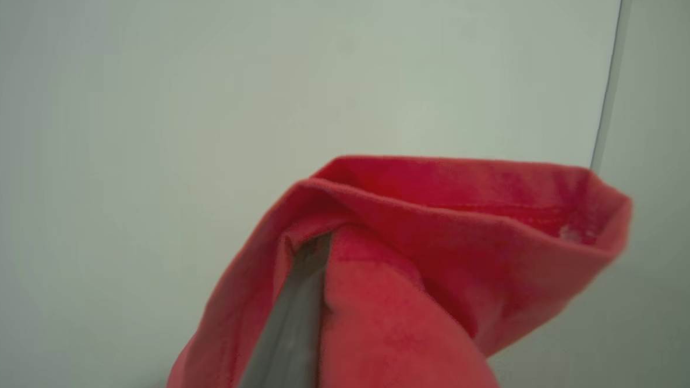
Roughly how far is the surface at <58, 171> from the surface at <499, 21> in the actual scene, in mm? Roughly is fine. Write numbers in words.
seven hundred twenty-four millimetres
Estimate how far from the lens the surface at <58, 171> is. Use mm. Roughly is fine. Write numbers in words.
two hundred ninety-three millimetres
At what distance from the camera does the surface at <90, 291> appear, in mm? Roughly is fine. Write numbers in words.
three hundred twenty-eight millimetres
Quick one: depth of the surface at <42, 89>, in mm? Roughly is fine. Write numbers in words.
two hundred seventy-three millimetres
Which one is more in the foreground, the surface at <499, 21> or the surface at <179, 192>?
the surface at <179, 192>
